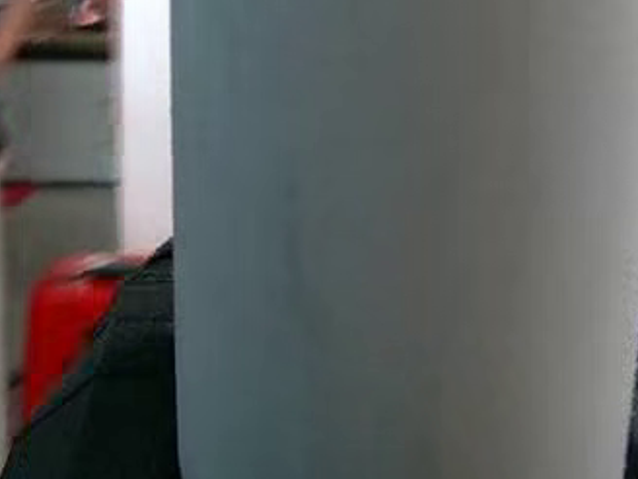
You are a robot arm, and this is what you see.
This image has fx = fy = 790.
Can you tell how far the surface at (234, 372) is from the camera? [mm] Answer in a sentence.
Looking through the camera, the surface at (234, 372) is about 56 mm away.
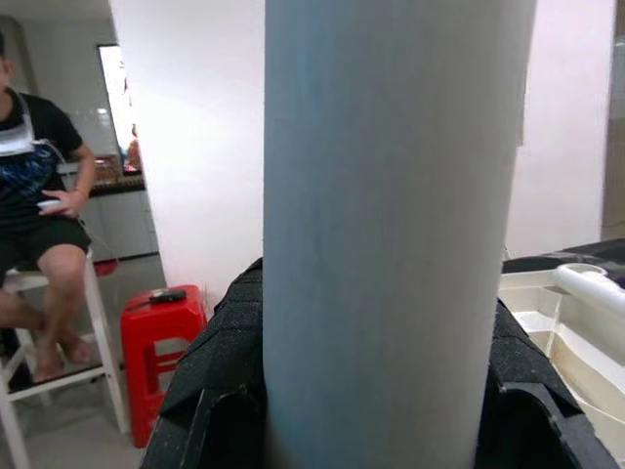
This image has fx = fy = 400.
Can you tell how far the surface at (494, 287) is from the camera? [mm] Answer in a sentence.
Looking through the camera, the surface at (494, 287) is about 62 mm away.
